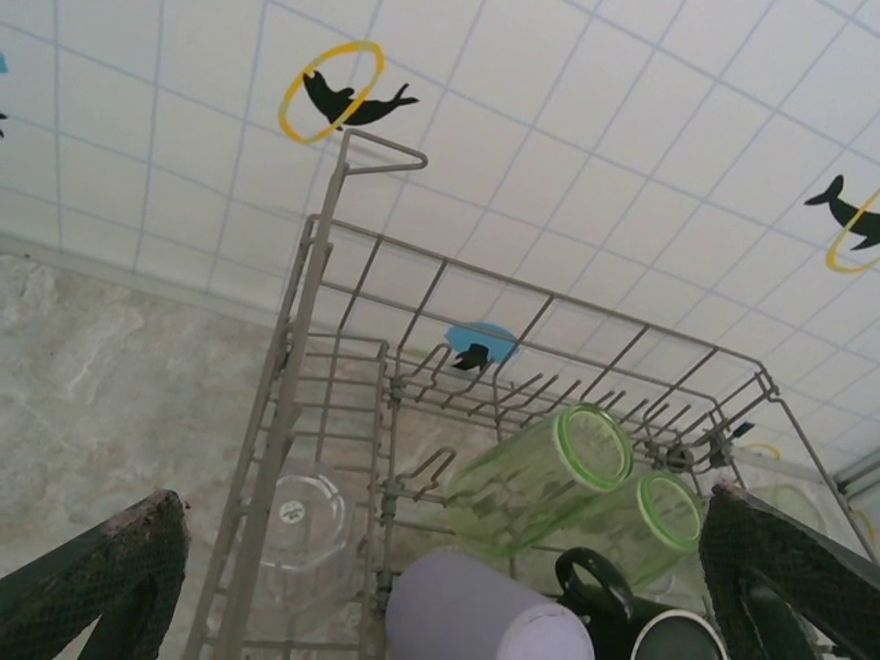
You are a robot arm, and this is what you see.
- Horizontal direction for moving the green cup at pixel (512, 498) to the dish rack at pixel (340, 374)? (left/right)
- left
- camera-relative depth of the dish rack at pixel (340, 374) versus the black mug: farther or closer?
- farther
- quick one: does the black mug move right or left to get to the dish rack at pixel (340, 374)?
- left
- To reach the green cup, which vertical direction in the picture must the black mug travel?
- up
